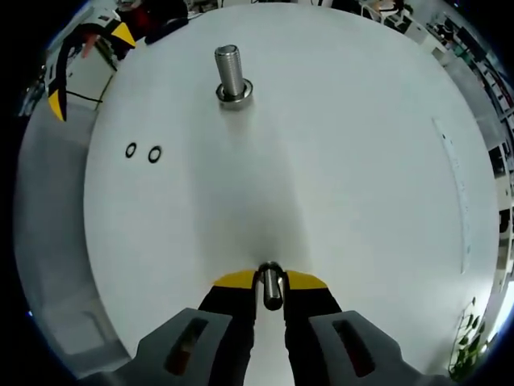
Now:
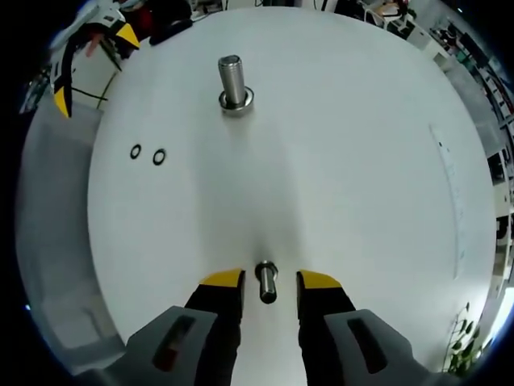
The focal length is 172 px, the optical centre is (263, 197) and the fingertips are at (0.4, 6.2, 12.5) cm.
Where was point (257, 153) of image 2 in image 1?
[256, 147]
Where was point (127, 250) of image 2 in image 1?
[125, 253]
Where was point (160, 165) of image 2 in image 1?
[155, 163]
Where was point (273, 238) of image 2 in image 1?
[274, 238]
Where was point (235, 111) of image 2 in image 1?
[233, 103]
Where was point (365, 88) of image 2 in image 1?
[366, 81]
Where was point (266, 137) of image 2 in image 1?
[266, 130]
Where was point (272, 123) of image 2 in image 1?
[270, 117]
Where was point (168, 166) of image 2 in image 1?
[164, 163]
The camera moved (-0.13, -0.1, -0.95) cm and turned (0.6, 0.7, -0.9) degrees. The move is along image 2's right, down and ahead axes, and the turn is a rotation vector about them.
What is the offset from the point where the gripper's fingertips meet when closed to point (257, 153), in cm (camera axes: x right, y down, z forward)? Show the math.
Same point in image 1: (256, 147)
Lens distortion: small
With the camera's turn undone = (256, 147) rotated by (-0.6, -0.7, 0.9) degrees = (255, 149)
Shift in y = 149 - 153 = -4 px, too small to triangulate
Depth ~ 15.7 cm
Right of the camera ~ -0.6 cm
Down from the camera ~ -4.2 cm
From the fingertips = (right, down, depth) - fingertips = (-0.6, -4.2, 15.7) - (0.4, 6.2, 12.5) = (-1.0, -10.4, 3.2) cm
Is that point where the fingertips would close? no
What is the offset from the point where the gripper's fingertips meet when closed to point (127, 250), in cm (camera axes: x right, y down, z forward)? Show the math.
Same point in image 1: (125, 253)
Lens distortion: too large to triangulate
Depth ~ 14.0 cm
Right of the camera ~ -15.0 cm
Down from the camera ~ 5.9 cm
From the fingertips = (right, down, depth) - fingertips = (-15.0, 5.9, 14.0) - (0.4, 6.2, 12.5) = (-15.4, -0.3, 1.5) cm
Is that point where the fingertips would close? no
